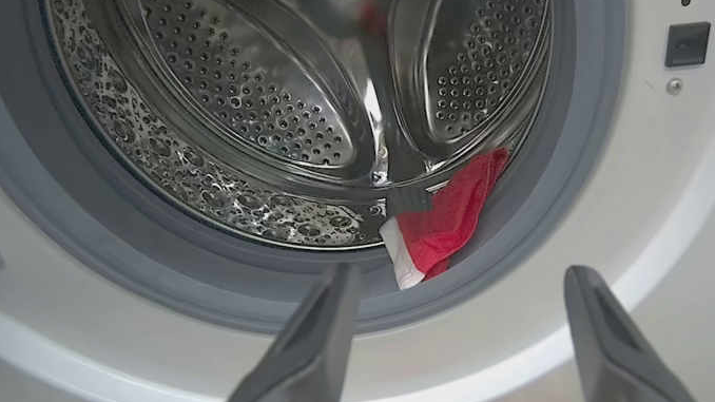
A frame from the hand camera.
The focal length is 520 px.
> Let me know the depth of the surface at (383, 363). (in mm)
355mm.
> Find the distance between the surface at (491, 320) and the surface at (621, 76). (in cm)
17.5cm.
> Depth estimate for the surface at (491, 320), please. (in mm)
334mm.
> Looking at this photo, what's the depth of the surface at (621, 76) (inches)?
9.9in.
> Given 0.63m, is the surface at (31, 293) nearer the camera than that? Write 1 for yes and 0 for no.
1
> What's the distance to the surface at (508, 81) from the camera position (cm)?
59.7cm.
